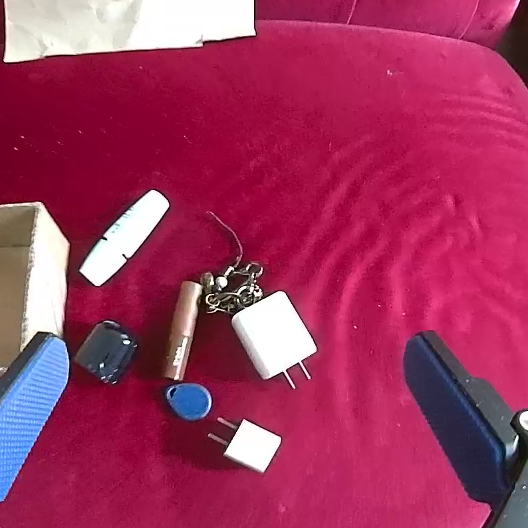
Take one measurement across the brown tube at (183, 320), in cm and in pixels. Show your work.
Real span ≈ 7.5 cm
Opposite edges: (171, 380), (192, 281)
Apparent span = √((192 - 171)² + (380 - 281)²) = 101 px
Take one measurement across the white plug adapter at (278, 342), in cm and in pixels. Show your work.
Real span ≈ 4.5 cm
Opposite edges: (250, 358), (306, 328)
Apparent span = √((306 - 250)² + (358 - 328)²) = 64 px
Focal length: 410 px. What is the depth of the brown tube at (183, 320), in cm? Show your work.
Distance = focal length · real span / apparent span = 410 · 7.5 / 101 = 30.4 cm
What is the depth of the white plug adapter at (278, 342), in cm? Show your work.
Distance = focal length · real span / apparent span = 410 · 4.5 / 64 = 28.8 cm
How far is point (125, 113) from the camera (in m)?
0.389
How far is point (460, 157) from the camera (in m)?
0.388
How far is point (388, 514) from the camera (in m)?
0.239
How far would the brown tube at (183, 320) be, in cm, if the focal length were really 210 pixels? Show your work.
Distance = focal length · real span / apparent span = 210 · 7.5 / 101 = 15.6 cm
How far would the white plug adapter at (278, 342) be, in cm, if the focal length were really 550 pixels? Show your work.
Distance = focal length · real span / apparent span = 550 · 4.5 / 64 = 38.7 cm
